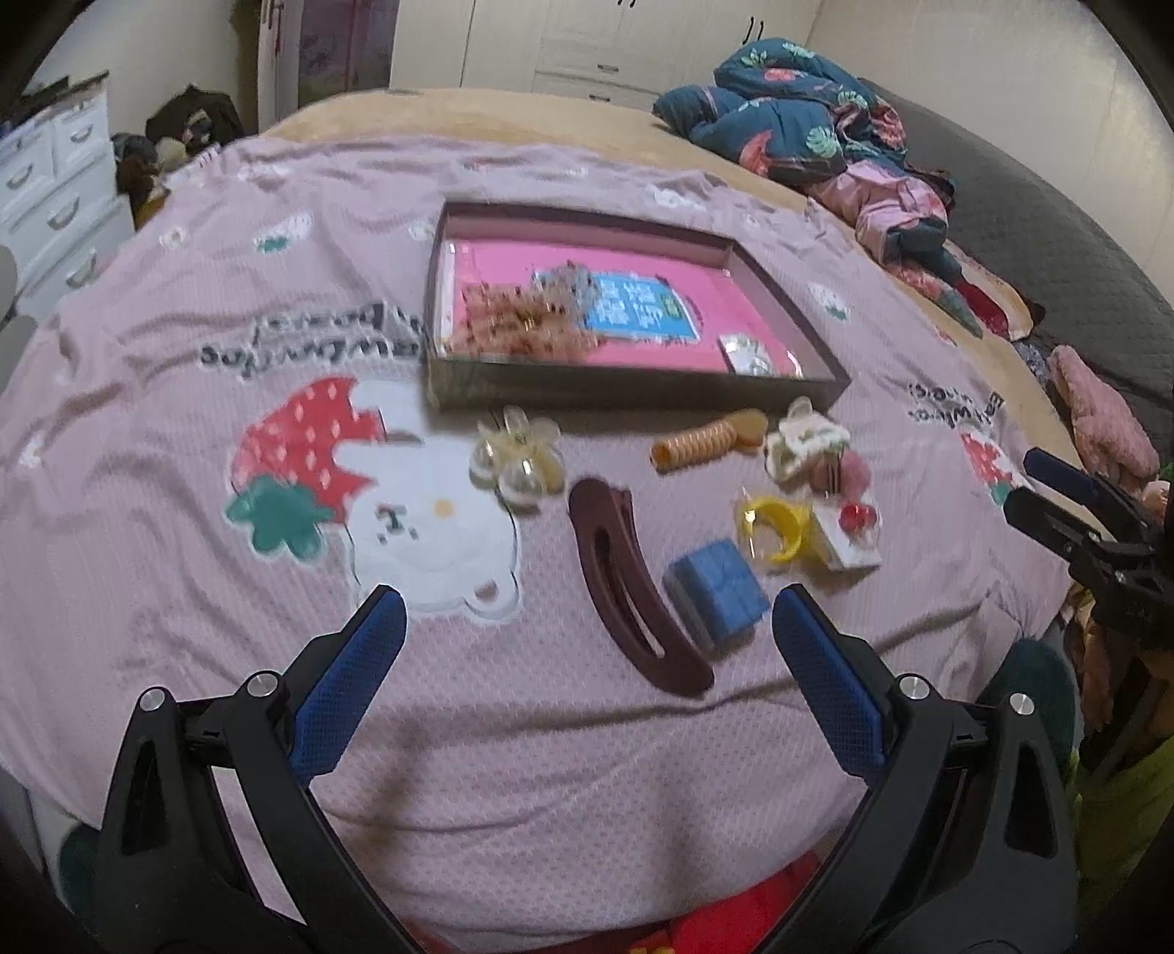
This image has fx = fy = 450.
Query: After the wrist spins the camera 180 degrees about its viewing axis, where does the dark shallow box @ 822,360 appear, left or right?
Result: left
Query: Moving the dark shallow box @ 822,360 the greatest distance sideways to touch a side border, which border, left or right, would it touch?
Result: left
